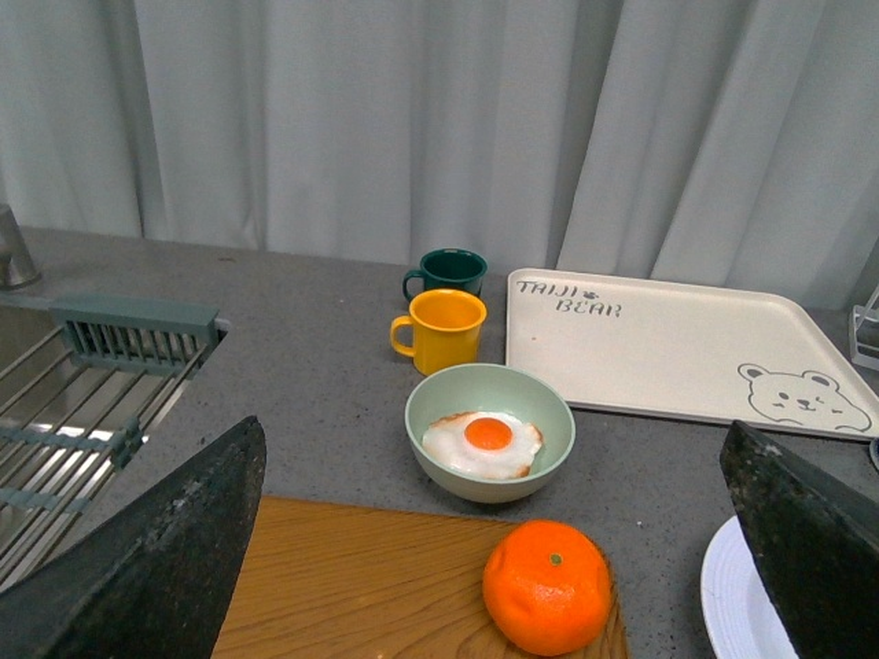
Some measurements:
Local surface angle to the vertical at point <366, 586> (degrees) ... 89
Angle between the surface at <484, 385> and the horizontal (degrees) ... 64
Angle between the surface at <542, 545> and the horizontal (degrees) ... 10
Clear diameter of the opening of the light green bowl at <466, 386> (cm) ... 12.7
